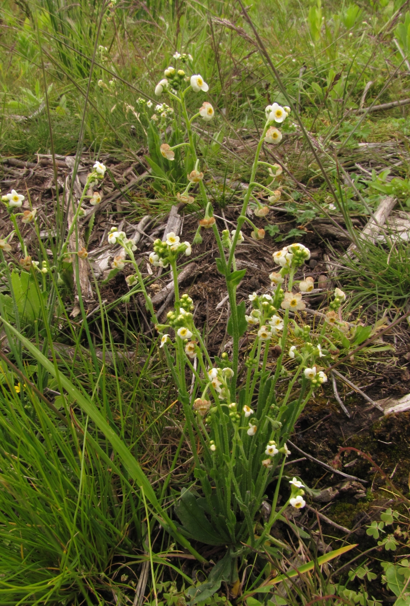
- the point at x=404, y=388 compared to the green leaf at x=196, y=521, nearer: the green leaf at x=196, y=521
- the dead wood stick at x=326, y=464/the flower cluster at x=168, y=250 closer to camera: the flower cluster
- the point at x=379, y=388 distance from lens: 385 millimetres
